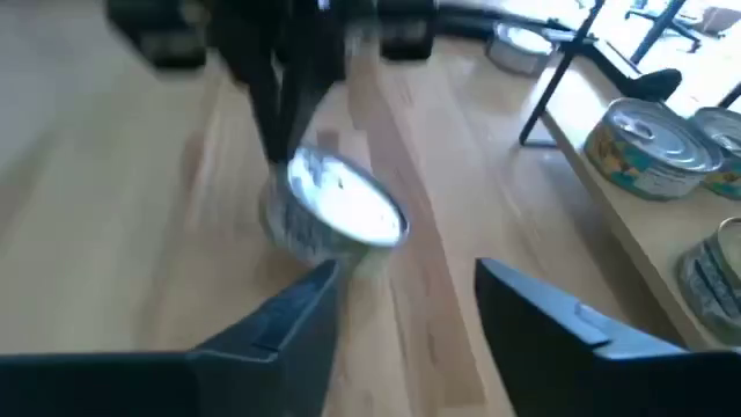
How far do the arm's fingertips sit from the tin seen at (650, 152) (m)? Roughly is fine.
0.24
